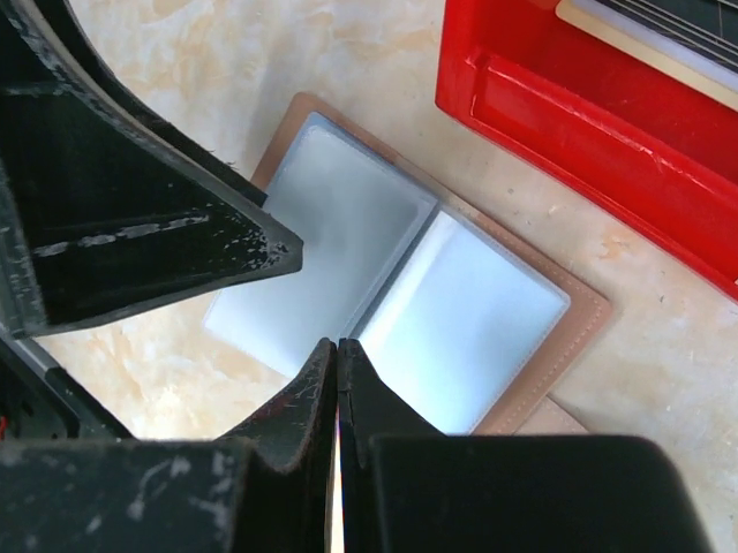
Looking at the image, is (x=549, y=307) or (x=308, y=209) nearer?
(x=549, y=307)

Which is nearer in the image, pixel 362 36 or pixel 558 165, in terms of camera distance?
pixel 558 165

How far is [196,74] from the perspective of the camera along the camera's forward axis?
26.0 cm

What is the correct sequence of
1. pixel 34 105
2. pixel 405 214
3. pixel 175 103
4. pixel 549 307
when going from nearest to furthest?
pixel 34 105 < pixel 549 307 < pixel 405 214 < pixel 175 103

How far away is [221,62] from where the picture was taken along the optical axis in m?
0.252

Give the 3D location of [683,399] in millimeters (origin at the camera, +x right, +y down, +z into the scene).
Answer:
(103, 40, 165)

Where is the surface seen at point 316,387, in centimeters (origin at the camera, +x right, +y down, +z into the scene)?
(-1.1, 2.3, 10.2)

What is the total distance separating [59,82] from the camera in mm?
118

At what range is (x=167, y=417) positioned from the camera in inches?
10.89

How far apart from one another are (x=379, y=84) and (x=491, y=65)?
7.6 cm

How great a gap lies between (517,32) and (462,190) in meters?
0.059

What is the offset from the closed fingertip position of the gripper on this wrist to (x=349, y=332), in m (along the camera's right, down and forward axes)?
(0.000, 0.003, 0.071)

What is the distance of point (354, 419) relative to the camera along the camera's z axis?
0.085 metres

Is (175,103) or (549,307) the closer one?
(549,307)

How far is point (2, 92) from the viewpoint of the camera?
114 mm

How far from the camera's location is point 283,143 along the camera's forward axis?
0.235m

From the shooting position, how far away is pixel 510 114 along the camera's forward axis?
15.3 cm

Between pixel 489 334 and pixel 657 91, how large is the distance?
0.099 metres

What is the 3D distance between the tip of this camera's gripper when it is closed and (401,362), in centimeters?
6.4

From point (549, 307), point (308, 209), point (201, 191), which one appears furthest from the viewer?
point (308, 209)

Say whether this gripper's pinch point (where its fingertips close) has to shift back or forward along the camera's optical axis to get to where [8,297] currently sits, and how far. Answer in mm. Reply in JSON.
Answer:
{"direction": "back", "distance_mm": 24}

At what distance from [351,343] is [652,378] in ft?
0.348

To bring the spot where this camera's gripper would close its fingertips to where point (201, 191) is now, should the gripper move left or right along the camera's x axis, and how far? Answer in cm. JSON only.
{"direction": "left", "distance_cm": 4.2}

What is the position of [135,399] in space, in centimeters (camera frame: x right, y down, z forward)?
(-13.8, 7.3, 28.9)

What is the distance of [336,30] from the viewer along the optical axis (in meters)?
0.221

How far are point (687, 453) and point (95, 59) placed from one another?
0.804 ft
